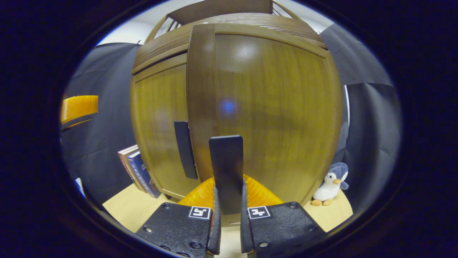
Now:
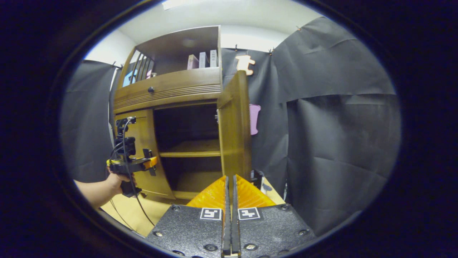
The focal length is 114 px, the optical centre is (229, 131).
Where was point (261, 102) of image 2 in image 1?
hidden
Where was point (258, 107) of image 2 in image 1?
hidden
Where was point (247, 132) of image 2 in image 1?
moved
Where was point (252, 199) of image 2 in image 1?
on the gripper
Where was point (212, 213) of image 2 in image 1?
on the gripper
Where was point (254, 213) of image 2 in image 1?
on the gripper
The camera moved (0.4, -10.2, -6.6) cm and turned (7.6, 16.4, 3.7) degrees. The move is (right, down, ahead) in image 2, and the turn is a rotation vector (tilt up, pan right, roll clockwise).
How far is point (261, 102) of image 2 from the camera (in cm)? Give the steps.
In image 1: hidden, so can't triangulate
Depth ≈ 93.8 cm
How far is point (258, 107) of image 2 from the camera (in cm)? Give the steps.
In image 1: hidden, so can't triangulate
Depth ≈ 89.9 cm
